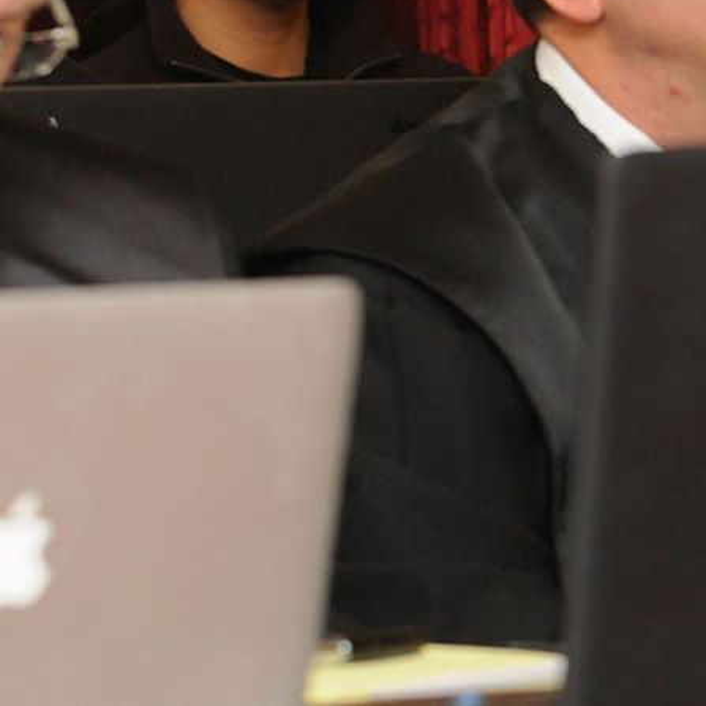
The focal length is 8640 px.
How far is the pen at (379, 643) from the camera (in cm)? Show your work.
Edge pixels: (323, 646), (425, 641)
True span across the line of sight ≈ 5.1 cm
Span in the image = √((425 − 323)² + (646 − 641)²) = 102 px
Distance = focal length × true span / span in the image = 8640 × 5.1 / 102 = 432.0 cm
